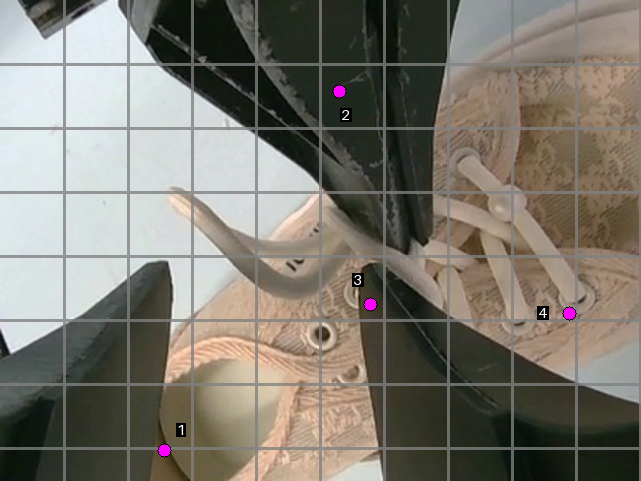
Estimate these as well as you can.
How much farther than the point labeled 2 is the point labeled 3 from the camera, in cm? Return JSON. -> {"estimate_cm": 3}
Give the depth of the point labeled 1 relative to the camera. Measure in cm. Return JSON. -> {"estimate_cm": 24}
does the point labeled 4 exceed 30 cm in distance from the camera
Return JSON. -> {"estimate": false}
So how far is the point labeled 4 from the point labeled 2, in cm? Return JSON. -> {"estimate_cm": 11}
